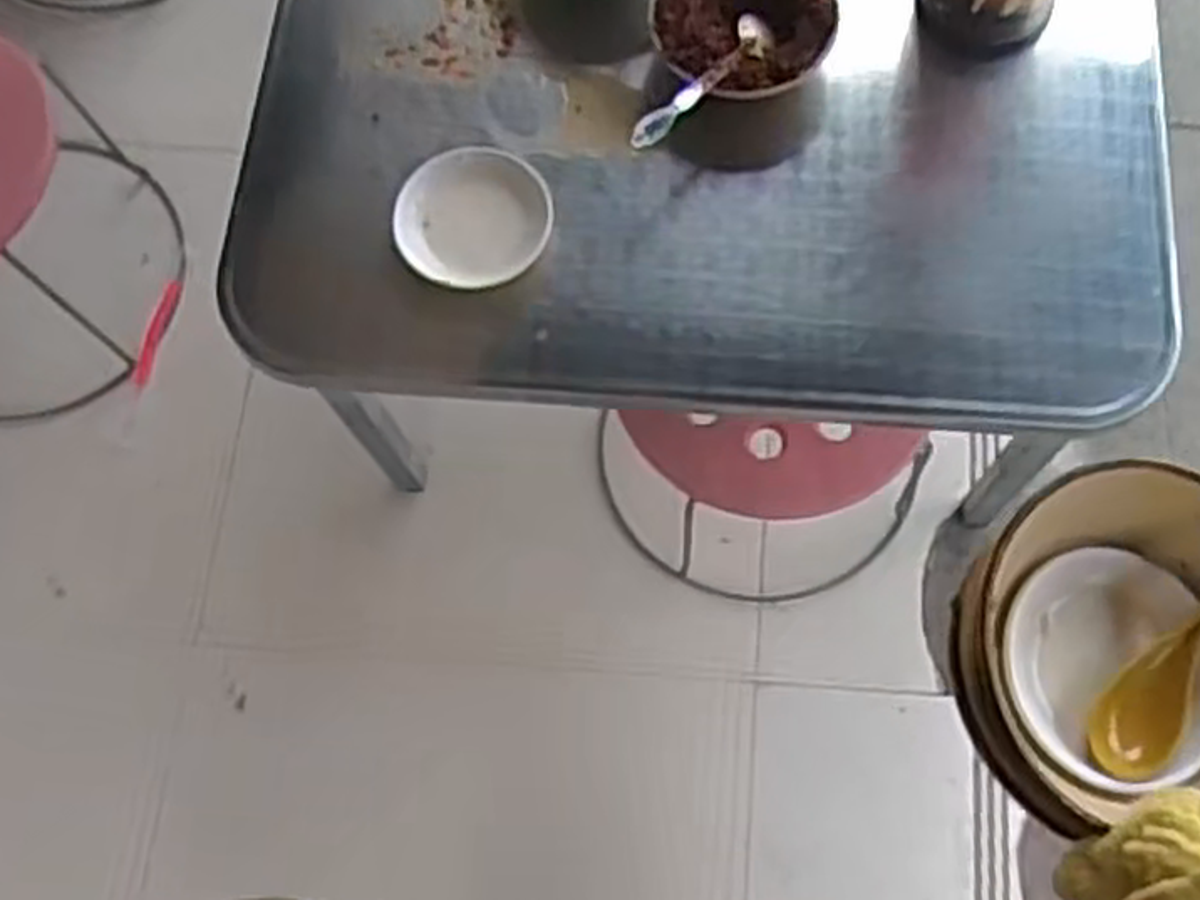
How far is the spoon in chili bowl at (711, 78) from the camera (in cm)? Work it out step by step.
Endpoints: (764, 23), (639, 150)
Real size ≈ 12.8 cm
Size in pixels = sqrt((764 - 639)^2 + (150 - 23)^2) = 178 px
Focal length ≈ 1250 px
Distance from the camera = focal length * real size / size in pixels = 1250 * 12.8 / 178 = 89.9 cm
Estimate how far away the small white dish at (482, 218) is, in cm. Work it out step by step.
Endpoints: (391, 219), (554, 218)
Real size ≈ 11.7 cm
Size in pixels = sqrt((554 - 391)^2 + (219 - 218)^2) = 163 px
Distance from the camera = focal length * real size / size in pixels = 1250 * 11.7 / 163 = 89.7 cm
